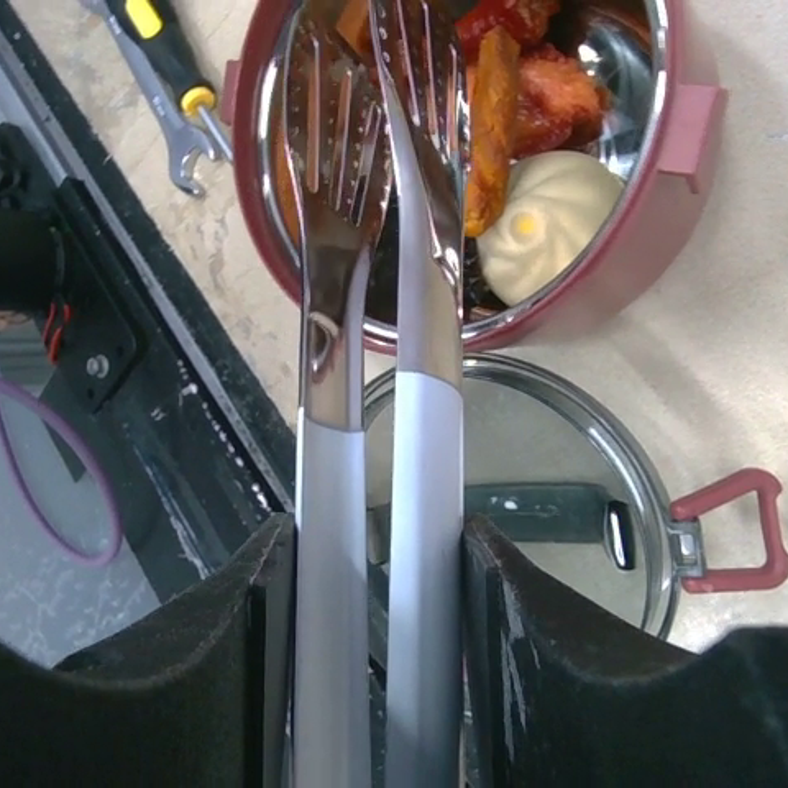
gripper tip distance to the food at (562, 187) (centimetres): 15.1
